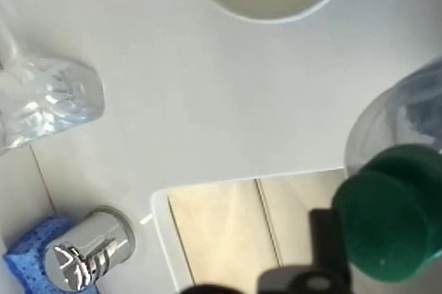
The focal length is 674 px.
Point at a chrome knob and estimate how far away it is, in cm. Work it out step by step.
Location: (90, 248)
Opposite edges: (48, 280), (129, 220)
Apparent size = sqrt((129 - 48)**2 + (280 - 220)**2) = 101 px
Physical size ~ 7.1 cm
Distance from the camera = focal length * physical size / apparent size = 674 * 7.1 / 101 = 47.4 cm
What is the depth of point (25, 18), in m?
0.469
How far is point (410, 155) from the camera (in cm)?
16.8
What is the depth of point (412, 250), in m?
0.159
